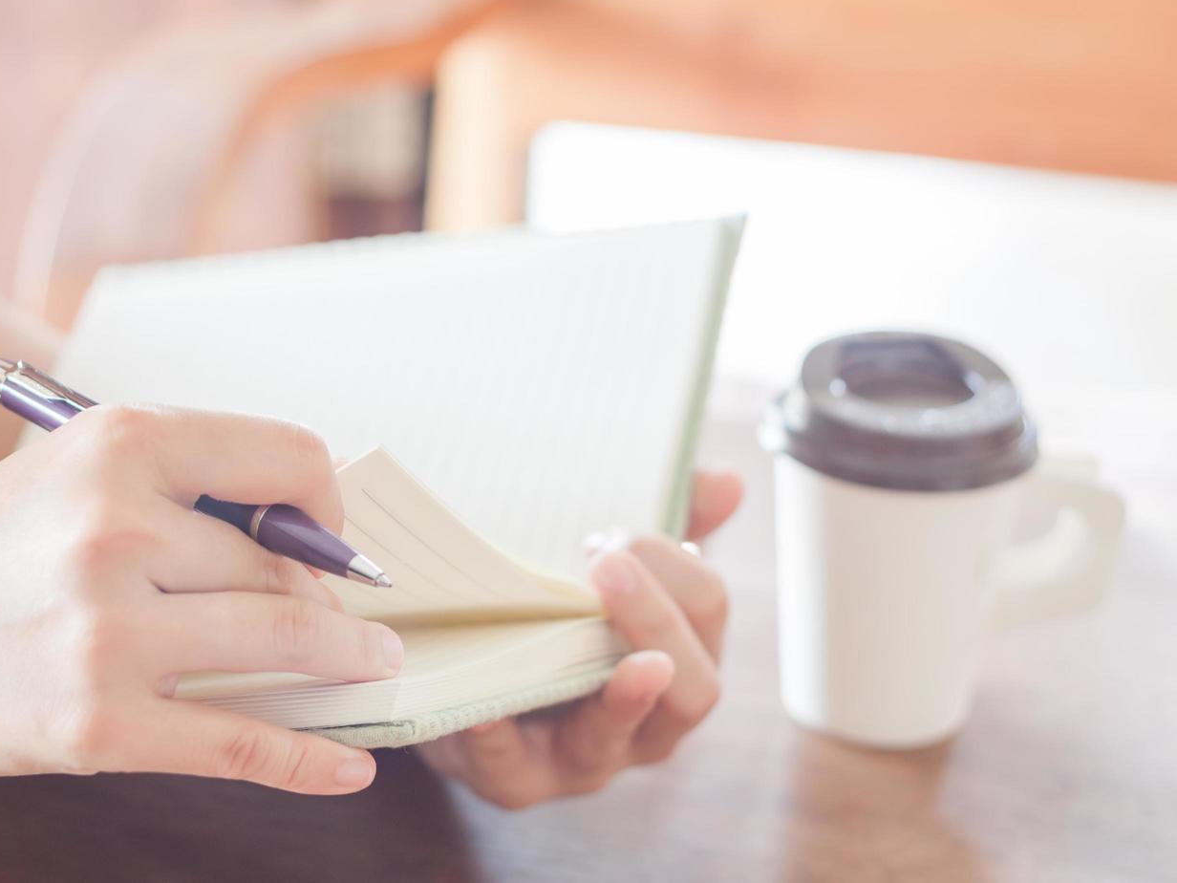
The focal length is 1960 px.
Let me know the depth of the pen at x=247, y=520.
50.7 cm
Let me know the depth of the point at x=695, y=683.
62.0 cm
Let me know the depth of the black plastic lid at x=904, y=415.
61.1 cm
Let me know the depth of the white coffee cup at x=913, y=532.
61.3 cm
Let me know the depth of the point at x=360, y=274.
70.3 cm
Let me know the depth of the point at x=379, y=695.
51.1 cm
